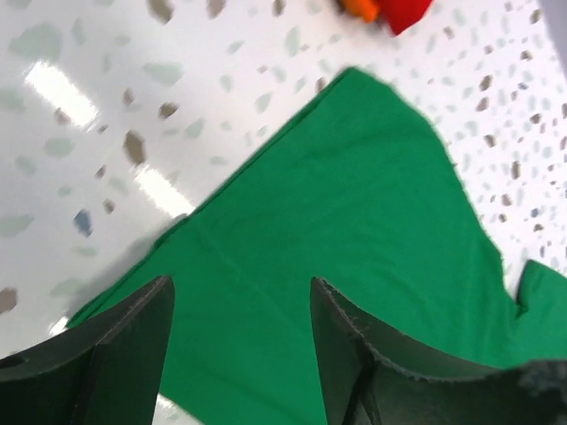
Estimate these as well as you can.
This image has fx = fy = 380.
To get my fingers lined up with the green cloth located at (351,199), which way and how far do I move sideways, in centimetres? 8.5 cm to the right
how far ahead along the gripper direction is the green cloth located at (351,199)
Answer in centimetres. 14.8 cm
